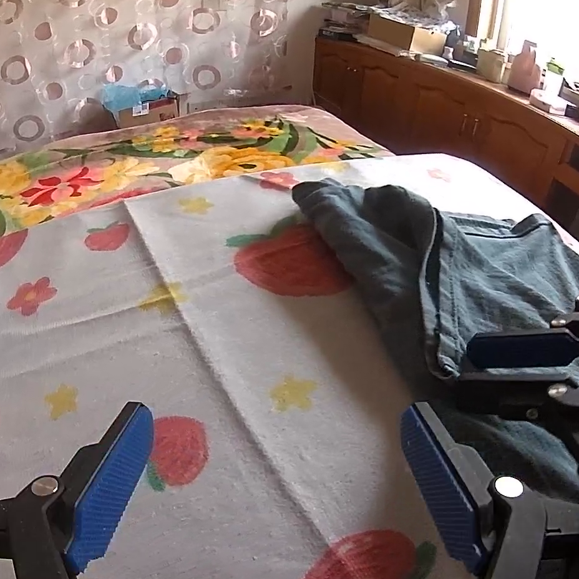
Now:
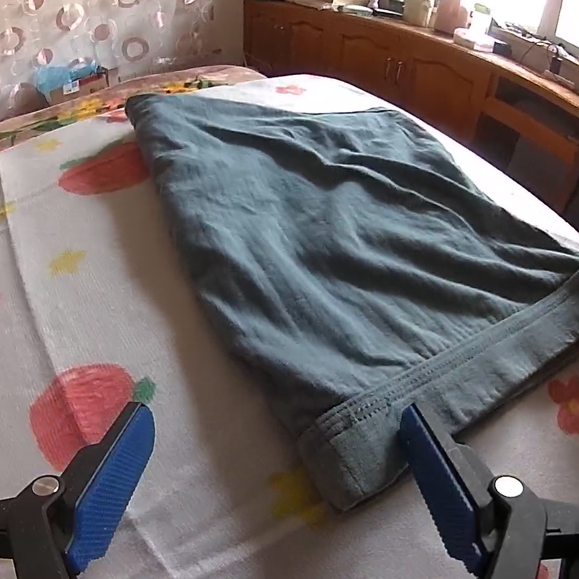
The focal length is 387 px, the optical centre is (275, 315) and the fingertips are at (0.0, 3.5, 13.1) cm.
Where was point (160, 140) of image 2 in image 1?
[362, 251]
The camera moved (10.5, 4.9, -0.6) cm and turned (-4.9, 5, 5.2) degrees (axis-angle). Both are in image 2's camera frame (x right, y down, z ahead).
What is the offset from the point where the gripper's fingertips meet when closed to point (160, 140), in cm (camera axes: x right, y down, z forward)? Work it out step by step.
In image 1: (362, 251)
Lens distortion: too large to triangulate
Estimated depth ≈ 22.5 cm
Right of the camera ≈ -7.5 cm
Down from the camera ≈ -11.3 cm
Offset = (right, down, depth) − fingertips = (-7.5, -11.3, 22.5) − (0.0, 3.5, 13.1) = (-7.5, -14.8, 9.4) cm
Between the fingers? no
